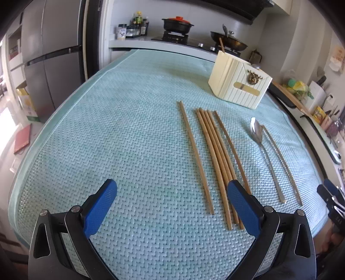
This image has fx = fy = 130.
The pale green woven mat seen at (129,128) closer than the surface at (233,86)?
=> yes
How far away does the surface at (250,183) sit from the point where this was shot in inches?
=> 7
What's the 3D distance the pale green woven mat seen at (129,128) to the surface at (250,183) in inches?
=> 8
Who's farther from the camera here, the surface at (209,93) or the surface at (143,208)?
=> surface at (209,93)
Let me know whether the surface at (219,80) is farther from the camera than 30 in.
=> no
How far away from the viewer does the surface at (90,171) sit in inches?
=> 6
Could you tell me how far apart the surface at (233,86) and the surface at (209,93) really are in inches?
=> 3
Compute the norm of the vector from the surface at (257,59) to the surface at (90,171). Give it in inches.
=> 59
